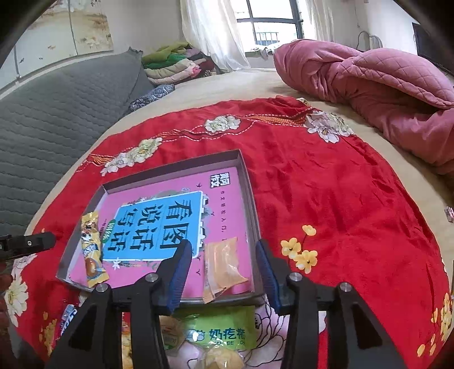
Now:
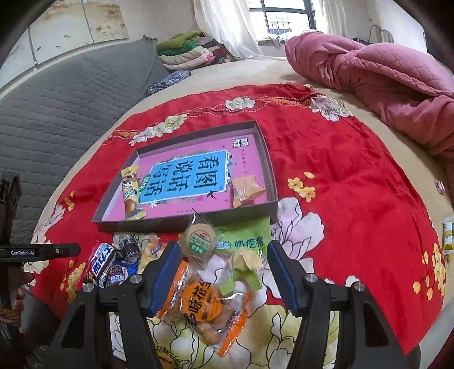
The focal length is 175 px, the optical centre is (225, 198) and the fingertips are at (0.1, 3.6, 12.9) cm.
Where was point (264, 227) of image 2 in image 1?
[247, 316]
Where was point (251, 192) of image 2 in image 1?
[226, 282]
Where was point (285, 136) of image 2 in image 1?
[277, 170]
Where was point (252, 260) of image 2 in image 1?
[230, 363]
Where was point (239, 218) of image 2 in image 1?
[214, 306]
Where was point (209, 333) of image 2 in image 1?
out of view
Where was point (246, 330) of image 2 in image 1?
out of view
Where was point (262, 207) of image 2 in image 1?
[243, 300]
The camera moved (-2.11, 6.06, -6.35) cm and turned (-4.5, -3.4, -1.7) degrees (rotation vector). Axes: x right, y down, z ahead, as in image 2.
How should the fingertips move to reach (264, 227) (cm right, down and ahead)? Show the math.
Same point in image 1: (247, 316)
Lens distortion: too large to triangulate
Depth ≈ 19.4 cm
Right of the camera ≈ 4.5 cm
Down from the camera ≈ 3.4 cm
From the fingertips = (right, down, depth) - fingertips = (4.5, 3.4, 19.4) - (0.1, 3.6, 12.9) = (4.4, -0.2, 6.5) cm
Is that point where the fingertips would close? no
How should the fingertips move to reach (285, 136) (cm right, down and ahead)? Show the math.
Same point in image 1: (277, 170)
Lens distortion: too large to triangulate
Depth ≈ 30.3 cm
Right of the camera ≈ 11.6 cm
Down from the camera ≈ -11.9 cm
From the fingertips = (right, down, depth) - fingertips = (11.6, -11.9, 30.3) - (0.1, 3.6, 12.9) = (11.5, -15.5, 17.4) cm
Is that point where the fingertips would close? no
